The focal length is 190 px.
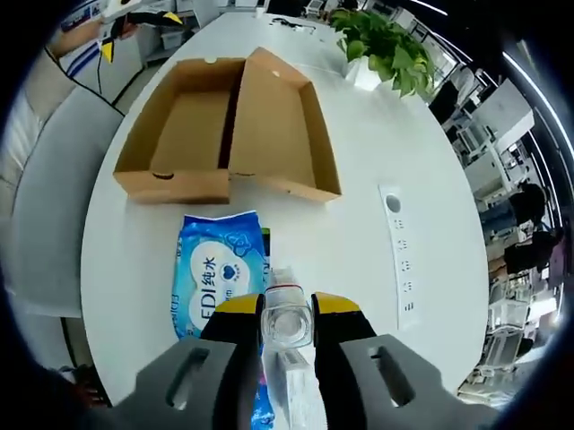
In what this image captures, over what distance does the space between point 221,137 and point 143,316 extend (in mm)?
321

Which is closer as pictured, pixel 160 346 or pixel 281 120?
pixel 160 346

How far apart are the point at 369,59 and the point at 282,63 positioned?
0.246m

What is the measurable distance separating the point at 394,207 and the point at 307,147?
8.35 inches

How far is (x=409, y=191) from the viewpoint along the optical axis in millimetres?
374

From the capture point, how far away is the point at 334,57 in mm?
584

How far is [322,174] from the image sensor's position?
0.969 ft

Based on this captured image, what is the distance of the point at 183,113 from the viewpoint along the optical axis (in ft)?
1.004

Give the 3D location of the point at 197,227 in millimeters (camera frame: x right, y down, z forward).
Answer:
(-109, 19, 212)

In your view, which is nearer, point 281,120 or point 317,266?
point 317,266

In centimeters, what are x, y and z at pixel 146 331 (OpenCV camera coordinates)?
(-20.0, 17.1, 17.0)

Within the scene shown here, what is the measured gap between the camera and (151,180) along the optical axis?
6.94 inches

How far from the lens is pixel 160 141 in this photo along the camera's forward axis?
0.274m

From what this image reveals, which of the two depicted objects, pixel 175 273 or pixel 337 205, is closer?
pixel 175 273

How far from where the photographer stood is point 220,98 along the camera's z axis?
1.118ft

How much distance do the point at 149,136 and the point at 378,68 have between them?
564 mm

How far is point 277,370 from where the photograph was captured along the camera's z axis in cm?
19.6
